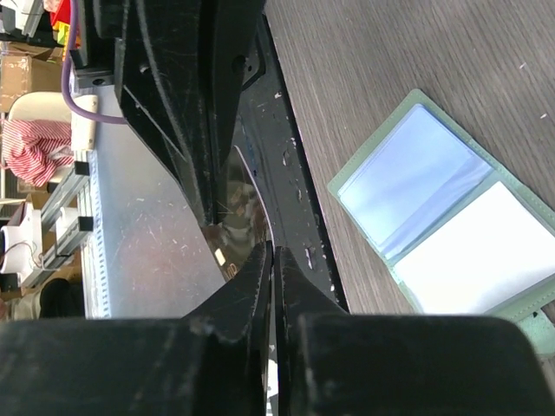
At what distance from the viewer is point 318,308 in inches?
3.27

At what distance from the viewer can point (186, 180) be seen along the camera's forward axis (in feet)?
0.625

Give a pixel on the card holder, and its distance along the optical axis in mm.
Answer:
(547, 334), 207 mm

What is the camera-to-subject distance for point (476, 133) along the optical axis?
24.2cm

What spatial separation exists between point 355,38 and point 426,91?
0.086m

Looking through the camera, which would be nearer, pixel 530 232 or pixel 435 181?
pixel 530 232

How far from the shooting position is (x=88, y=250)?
71.9 centimetres

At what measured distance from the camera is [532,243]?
0.209 m

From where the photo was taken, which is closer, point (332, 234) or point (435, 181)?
point (435, 181)

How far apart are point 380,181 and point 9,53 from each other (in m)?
3.487

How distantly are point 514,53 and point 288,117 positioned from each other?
0.192 m

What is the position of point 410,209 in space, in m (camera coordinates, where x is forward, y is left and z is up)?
(0.263, -0.094, -0.001)

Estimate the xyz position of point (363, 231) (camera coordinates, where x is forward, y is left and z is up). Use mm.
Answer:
(287, -66, -18)

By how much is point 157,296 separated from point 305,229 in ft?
0.933

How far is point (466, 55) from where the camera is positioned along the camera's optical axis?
0.817 ft

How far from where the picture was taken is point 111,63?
0.188 metres

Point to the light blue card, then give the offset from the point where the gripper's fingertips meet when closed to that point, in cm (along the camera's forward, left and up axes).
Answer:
(408, 186), offset (11.4, -9.5, 3.2)

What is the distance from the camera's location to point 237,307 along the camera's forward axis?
0.272 ft

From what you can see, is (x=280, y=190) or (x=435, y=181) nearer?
(x=435, y=181)
